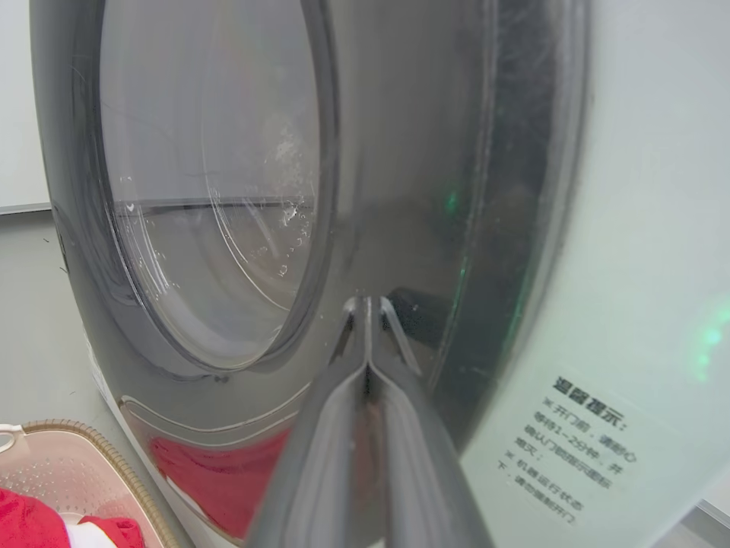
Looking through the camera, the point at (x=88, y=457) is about 35.1 centimetres away.
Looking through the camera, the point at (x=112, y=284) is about 31.6 centimetres away.
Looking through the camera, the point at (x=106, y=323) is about 31.4 centimetres away.
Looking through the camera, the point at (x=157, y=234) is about 32.3 centimetres away.
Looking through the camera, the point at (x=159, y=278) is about 31.1 centimetres away.
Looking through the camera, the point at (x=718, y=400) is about 8.9 centimetres away.
